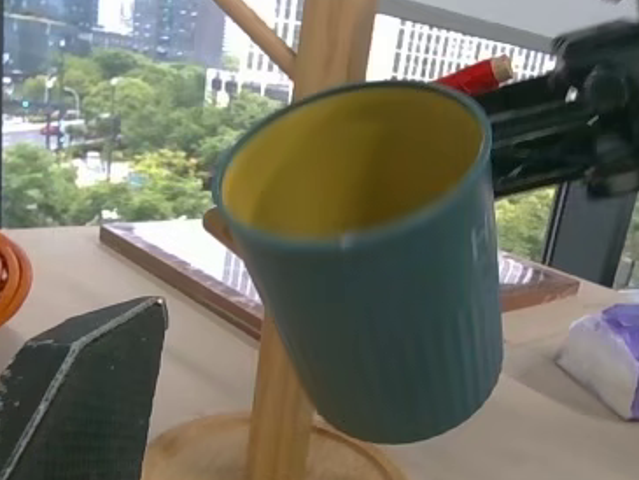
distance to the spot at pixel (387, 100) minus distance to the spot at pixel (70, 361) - 153 mm
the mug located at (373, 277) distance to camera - 180 mm
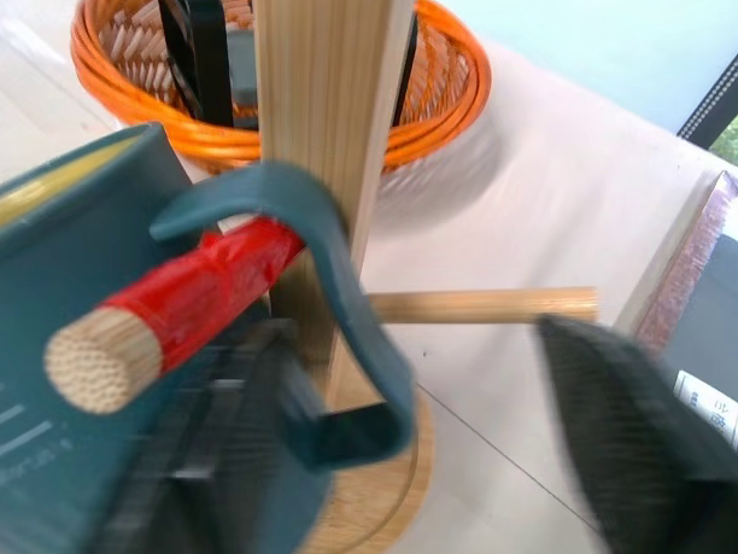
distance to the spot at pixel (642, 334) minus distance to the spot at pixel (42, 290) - 200 mm
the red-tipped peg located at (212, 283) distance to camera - 71 mm
